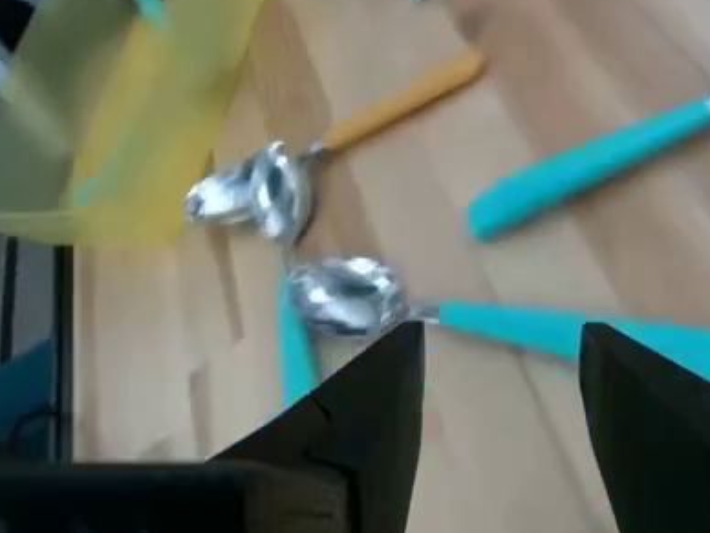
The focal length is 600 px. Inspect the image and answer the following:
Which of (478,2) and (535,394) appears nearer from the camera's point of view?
(535,394)

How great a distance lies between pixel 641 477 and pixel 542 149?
0.660ft

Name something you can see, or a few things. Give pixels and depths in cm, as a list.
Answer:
- yellow bin (110, 96): 52.0 cm
- orange-handled spoon (330, 143): 33.2 cm
- teal-handled spoon (494, 317): 23.0 cm

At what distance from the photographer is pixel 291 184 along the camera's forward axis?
1.047ft

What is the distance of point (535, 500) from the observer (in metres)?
0.206

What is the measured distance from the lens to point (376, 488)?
71 mm

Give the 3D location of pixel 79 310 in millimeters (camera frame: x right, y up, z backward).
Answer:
(-183, -29, -433)

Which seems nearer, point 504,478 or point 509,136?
point 504,478

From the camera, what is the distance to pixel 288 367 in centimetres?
29.1

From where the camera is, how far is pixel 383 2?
35.9cm

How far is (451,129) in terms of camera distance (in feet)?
0.955

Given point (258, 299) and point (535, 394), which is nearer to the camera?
point (535, 394)

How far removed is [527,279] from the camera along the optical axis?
23.7cm

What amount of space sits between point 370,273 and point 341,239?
40 mm

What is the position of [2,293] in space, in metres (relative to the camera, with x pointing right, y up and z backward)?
(-1.144, -0.087, -2.147)

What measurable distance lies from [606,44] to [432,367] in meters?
0.165

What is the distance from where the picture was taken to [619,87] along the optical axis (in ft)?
0.791

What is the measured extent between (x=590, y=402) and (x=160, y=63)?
13.40 inches
